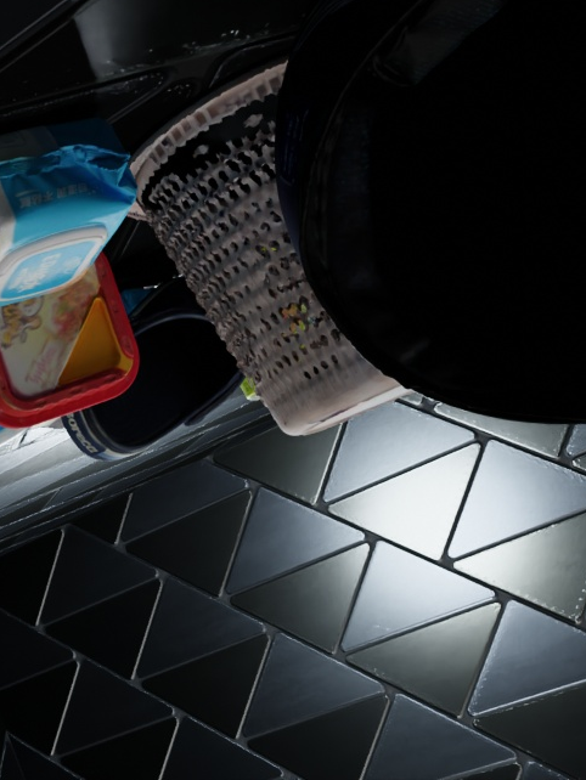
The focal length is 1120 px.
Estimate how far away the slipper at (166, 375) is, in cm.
89.7
